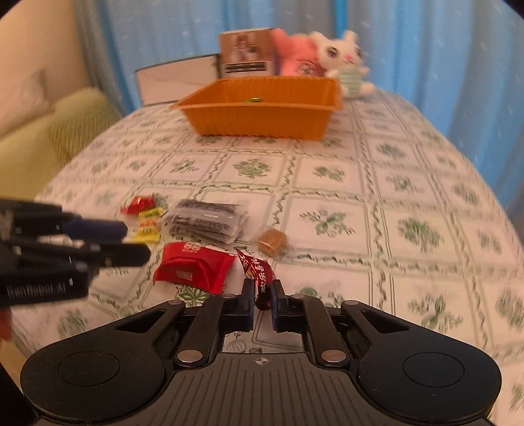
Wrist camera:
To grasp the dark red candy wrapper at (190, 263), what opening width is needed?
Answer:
Around 34 millimeters
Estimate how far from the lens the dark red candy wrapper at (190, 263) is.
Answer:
Around 182 millimeters
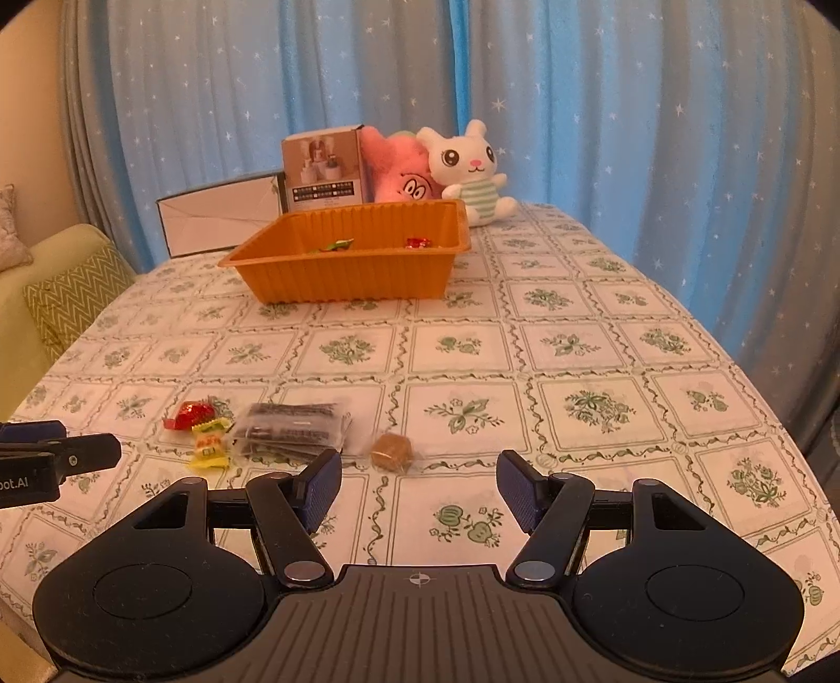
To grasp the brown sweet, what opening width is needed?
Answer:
Around 27 millimeters
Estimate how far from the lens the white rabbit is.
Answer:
Around 568 millimeters
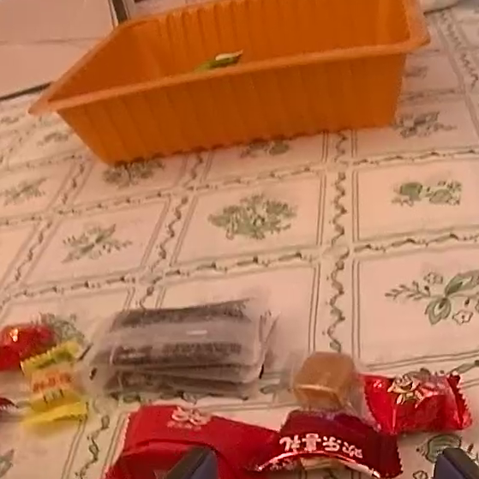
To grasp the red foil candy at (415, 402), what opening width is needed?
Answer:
Around 21 millimeters
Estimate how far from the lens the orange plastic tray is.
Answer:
Around 411 millimeters
